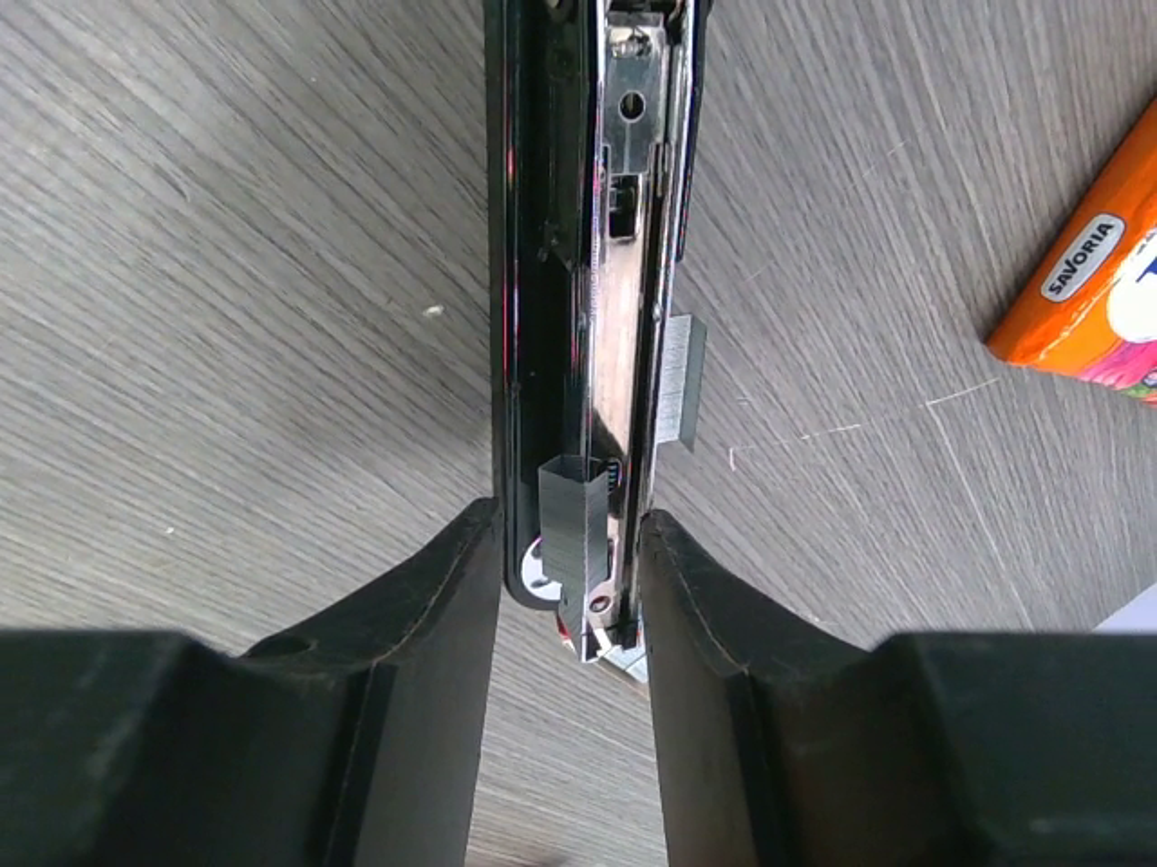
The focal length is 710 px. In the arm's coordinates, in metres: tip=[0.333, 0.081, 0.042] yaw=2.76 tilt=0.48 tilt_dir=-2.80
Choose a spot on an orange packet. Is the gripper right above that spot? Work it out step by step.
Orange packet: at (1081, 320)
Going straight down, the gripper lands at: (567, 518)
Gap right in the picture ≈ 0.144 m
Gap up in the picture ≈ 0.022 m
Picture right, in the arm's axes = (cos(yaw), sin(yaw)) = (cos(2.76), sin(2.76)) = (-0.928, 0.372)
Picture up, in the arm's axes = (-sin(yaw), cos(yaw)) = (-0.372, -0.928)
Move = gap right × picture right + gap up × picture up = 0.144 × (-0.928, 0.372) + 0.022 × (-0.372, -0.928) = (-0.142, 0.033) m
Goal = tip + move = (0.333, 0.081) + (-0.142, 0.033) = (0.191, 0.114) m
Distance to move = √((-0.142)² + 0.033²) = 0.146 m
Lined up (within 0.02 m)? 0.146 ≥ 0.02, so no
